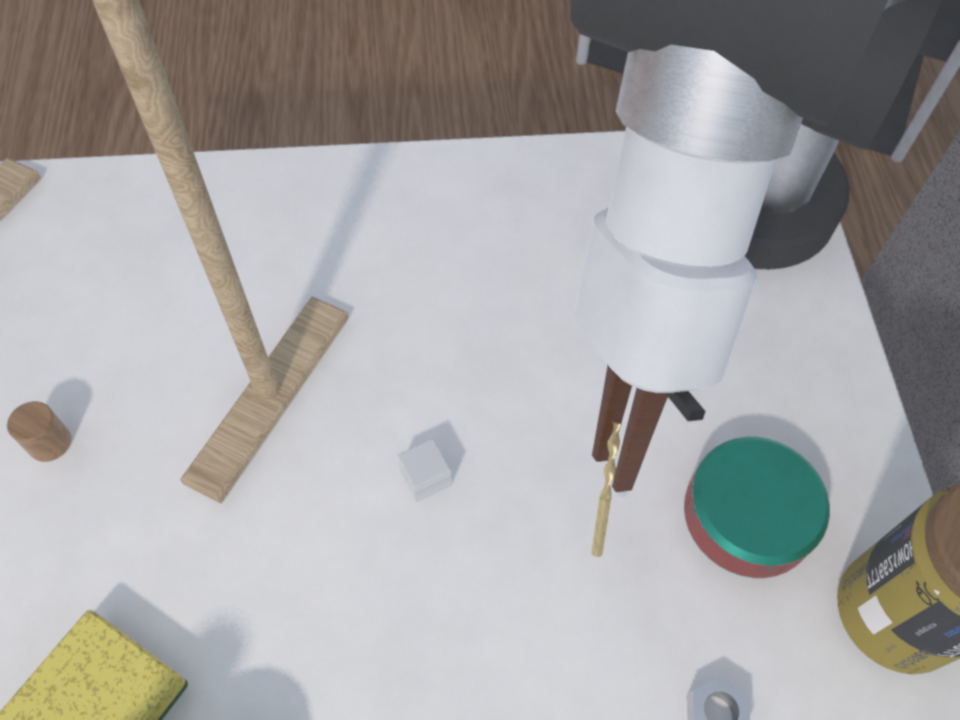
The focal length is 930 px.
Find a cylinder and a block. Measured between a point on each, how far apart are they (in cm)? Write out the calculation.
Cylinder: pixel (39, 431), depth ≈ 59.0 cm
Block: pixel (424, 469), depth ≈ 59.1 cm
Offset across the image ≈ 24.5 cm
Depth offset = 59.1 - 59.0 = 0.1 cm
Distance = √(offset across the image² + depth offset²) = √(24.5² + 0.1²) = 24.5 cm
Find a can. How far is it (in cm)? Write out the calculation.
Pixel: (756, 507)
Opposite edges: (705, 456), (805, 556)
Size in pixels = √((805 - 705)² + (556 - 456)²) = 141 px
Real size ≈ 8.3 cm
Depth = focal length · real size / size in pixels = 930 · 8.3 / 141 = 54.7 cm
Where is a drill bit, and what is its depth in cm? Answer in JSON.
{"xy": [606, 493], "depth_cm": 50.9}
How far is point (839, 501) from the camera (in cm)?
61.3
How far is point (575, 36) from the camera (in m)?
1.762
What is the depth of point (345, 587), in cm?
57.9
